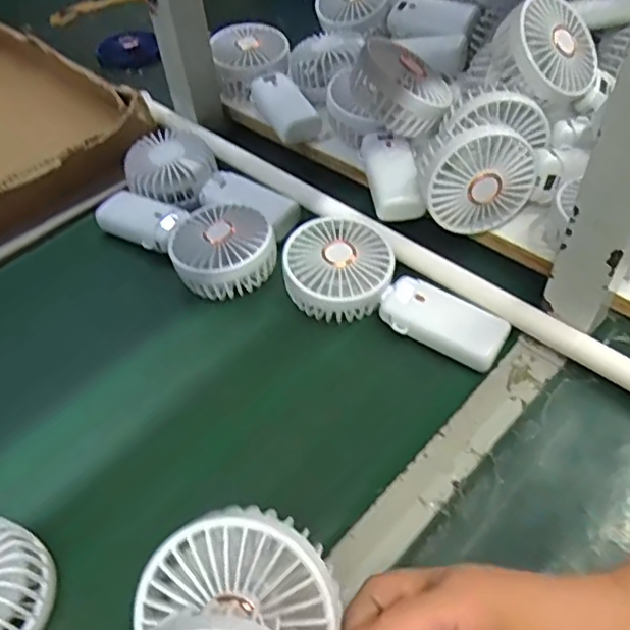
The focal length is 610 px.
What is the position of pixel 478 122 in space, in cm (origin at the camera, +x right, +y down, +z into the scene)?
(12.5, -14.7, 46.6)

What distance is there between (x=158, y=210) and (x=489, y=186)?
28.6 centimetres

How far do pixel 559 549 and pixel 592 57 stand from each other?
15.38 inches

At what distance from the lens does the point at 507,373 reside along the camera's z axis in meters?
0.45

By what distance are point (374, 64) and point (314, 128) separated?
4.58 inches

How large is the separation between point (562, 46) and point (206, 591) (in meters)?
0.47

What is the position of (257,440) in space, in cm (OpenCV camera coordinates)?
(-5.3, 11.6, 56.1)

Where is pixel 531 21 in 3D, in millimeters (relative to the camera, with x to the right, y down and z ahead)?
(172, -232, 482)

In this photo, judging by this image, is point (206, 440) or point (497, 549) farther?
point (206, 440)

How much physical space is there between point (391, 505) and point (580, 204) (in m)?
0.22

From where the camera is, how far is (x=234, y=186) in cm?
57.8

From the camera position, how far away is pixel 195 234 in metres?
0.51

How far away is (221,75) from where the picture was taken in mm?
643

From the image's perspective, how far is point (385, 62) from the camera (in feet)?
1.62

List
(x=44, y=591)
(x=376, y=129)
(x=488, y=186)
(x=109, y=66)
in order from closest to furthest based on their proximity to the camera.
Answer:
(x=44, y=591) → (x=488, y=186) → (x=376, y=129) → (x=109, y=66)

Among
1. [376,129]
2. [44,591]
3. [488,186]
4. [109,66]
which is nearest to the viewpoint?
[44,591]

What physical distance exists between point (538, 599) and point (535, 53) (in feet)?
1.34

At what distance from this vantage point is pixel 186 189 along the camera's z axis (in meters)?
0.58

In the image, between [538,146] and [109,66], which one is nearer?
[538,146]

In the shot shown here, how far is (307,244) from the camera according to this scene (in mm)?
488

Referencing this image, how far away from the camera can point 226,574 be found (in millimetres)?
261

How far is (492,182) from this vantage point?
471 mm

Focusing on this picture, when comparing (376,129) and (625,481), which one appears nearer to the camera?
(625,481)
